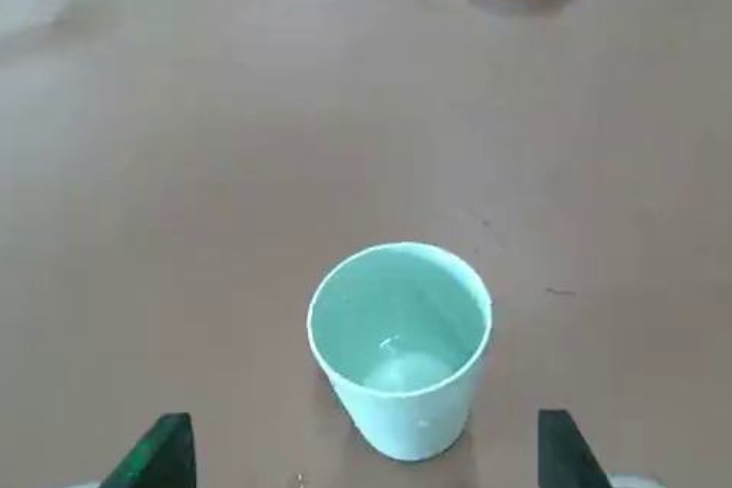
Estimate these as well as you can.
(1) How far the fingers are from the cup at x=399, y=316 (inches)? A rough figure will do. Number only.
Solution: 6
